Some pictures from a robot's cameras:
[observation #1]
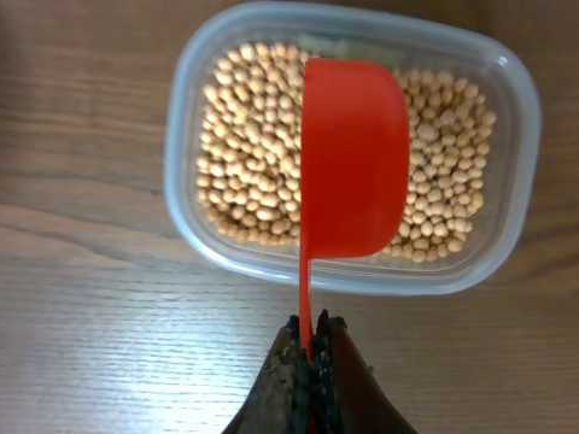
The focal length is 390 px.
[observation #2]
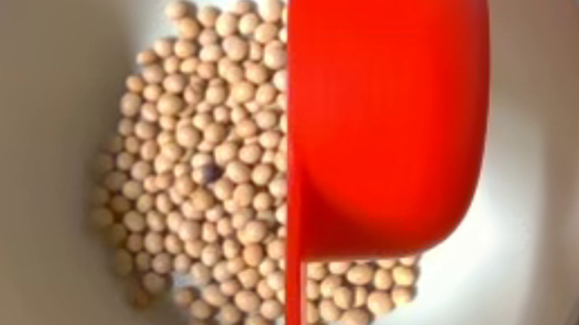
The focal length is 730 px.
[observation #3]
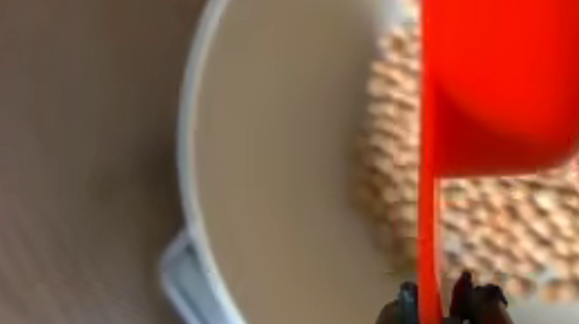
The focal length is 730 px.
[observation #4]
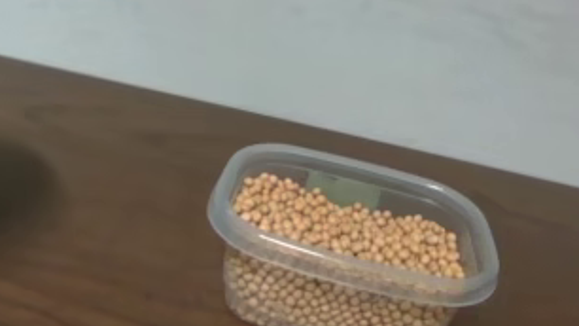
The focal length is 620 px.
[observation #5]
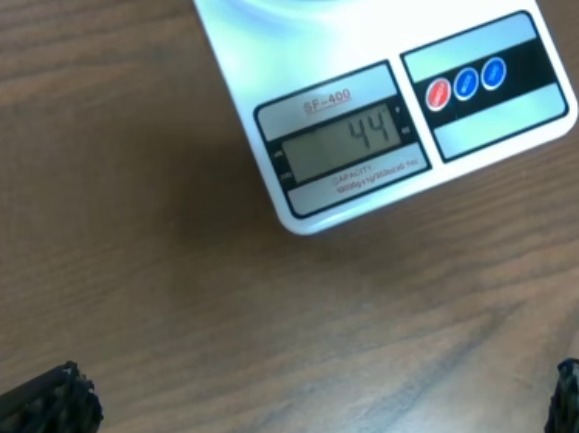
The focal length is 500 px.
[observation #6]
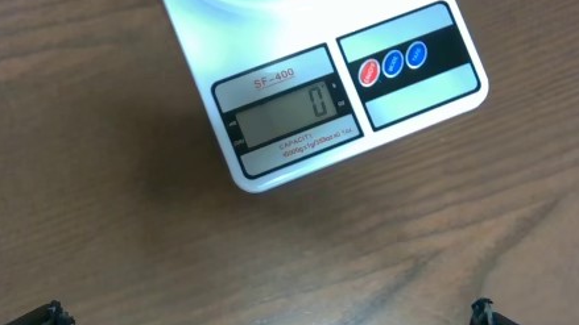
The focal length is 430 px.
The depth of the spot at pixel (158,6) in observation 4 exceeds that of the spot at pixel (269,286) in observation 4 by 10.1 inches.
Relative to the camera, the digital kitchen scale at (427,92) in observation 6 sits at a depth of 9.4 inches.
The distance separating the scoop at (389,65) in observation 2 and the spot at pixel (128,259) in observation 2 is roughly 6.0 inches.
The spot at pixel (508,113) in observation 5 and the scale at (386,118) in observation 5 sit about 2.3 inches from each other.
